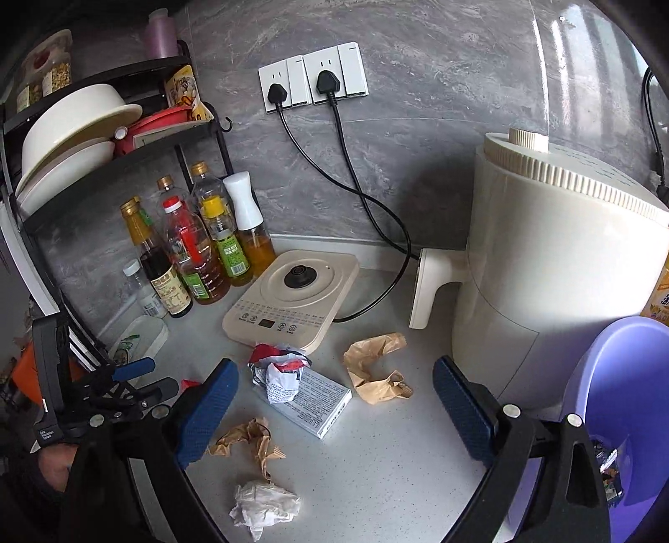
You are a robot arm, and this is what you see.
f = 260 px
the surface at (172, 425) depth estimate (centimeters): 6.3
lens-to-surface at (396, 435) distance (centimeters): 23.7
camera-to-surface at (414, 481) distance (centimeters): 19.2
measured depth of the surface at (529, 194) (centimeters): 11.6
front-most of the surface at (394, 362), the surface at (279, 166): surface at (394, 362)
